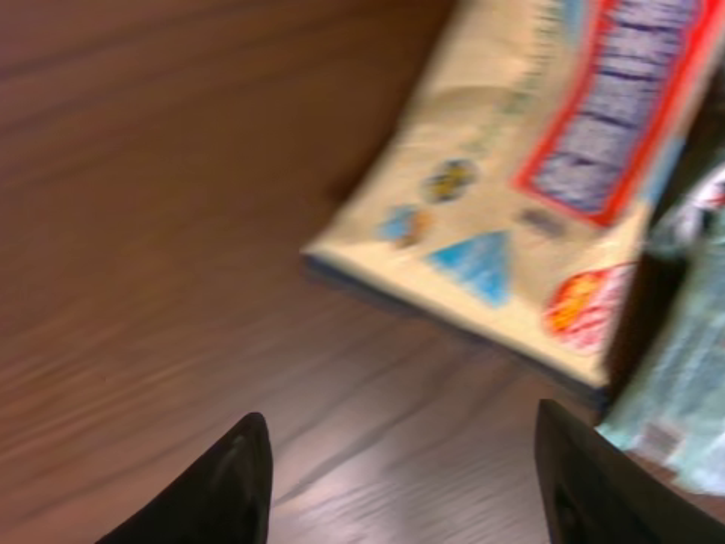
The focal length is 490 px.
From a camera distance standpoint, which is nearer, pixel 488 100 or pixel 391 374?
pixel 488 100

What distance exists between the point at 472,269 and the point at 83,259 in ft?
0.603

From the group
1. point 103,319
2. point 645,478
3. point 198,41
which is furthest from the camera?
point 103,319

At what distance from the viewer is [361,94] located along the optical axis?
8.68 inches

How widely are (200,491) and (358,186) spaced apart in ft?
0.573

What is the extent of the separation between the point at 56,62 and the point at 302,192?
0.125 meters

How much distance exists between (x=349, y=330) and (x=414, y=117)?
0.102 m

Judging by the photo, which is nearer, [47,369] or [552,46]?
[552,46]

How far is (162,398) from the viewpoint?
0.247m

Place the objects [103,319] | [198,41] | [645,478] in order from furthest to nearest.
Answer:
[103,319]
[198,41]
[645,478]

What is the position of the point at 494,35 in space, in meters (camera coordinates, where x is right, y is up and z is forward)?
(0.054, 0.096, 0.195)

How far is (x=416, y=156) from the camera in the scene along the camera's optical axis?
191 millimetres

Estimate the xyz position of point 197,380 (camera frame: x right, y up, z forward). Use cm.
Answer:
(-8.0, -5.3, 24.5)

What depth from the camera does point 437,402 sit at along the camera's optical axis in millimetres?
237

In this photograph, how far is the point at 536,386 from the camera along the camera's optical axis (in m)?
0.233

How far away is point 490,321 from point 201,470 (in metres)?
0.130

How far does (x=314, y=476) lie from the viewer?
0.811 ft

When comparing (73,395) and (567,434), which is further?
(73,395)

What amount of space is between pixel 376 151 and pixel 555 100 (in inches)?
3.14

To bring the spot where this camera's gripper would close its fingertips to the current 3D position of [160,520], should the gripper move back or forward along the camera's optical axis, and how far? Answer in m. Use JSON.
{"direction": "back", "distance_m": 0.034}

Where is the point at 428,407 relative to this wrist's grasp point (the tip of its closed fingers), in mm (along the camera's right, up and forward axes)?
(27, -32, 143)

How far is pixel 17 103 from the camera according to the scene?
0.762 feet

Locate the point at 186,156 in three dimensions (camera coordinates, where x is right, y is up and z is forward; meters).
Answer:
(-0.081, 0.053, 0.230)

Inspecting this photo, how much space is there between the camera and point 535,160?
179 mm

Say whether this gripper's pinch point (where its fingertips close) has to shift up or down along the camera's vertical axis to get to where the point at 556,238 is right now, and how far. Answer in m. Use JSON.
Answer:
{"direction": "up", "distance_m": 0.046}

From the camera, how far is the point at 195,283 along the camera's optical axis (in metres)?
0.238

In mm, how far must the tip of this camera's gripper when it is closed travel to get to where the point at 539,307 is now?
99
